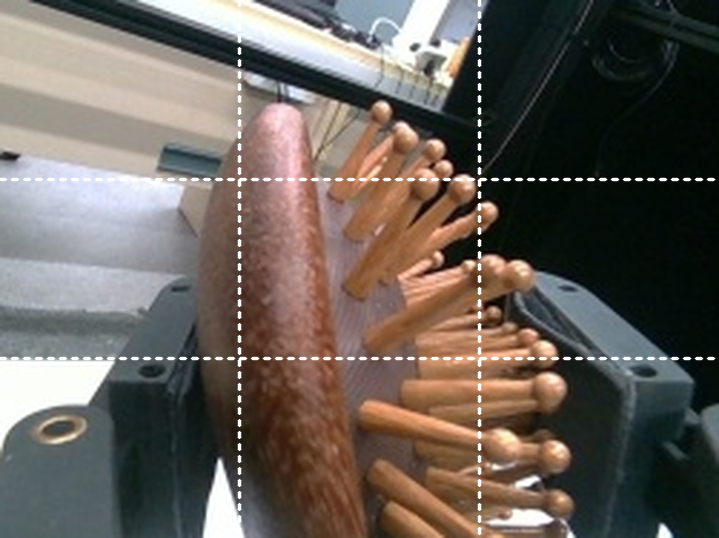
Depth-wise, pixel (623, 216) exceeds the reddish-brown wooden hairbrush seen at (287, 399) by 128 centimeters.
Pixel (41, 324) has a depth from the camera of 128 centimeters.
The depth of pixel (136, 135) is 129 centimeters.
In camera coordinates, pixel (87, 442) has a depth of 7 centimeters.
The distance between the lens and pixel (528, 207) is 143 centimeters.
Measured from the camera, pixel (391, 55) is 154 centimeters away.
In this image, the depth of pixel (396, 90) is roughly 150 centimeters.
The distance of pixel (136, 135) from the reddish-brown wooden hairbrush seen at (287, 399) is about 135 centimeters.
